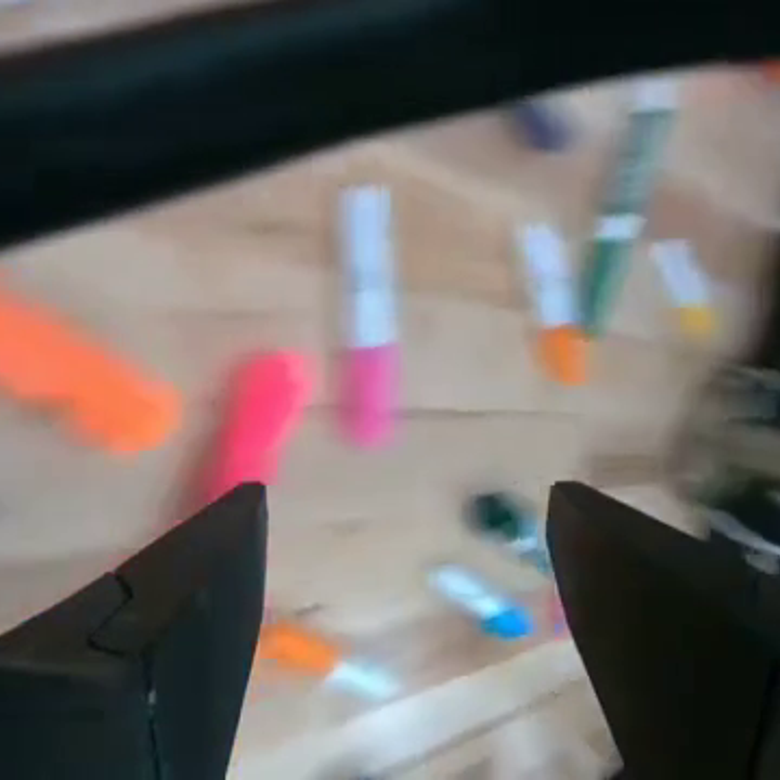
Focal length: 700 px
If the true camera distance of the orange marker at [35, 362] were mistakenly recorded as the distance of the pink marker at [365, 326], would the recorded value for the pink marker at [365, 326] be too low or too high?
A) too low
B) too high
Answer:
A
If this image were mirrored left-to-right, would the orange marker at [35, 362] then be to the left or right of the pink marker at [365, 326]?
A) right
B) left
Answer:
A
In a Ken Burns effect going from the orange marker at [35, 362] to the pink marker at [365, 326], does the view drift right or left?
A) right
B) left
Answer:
A
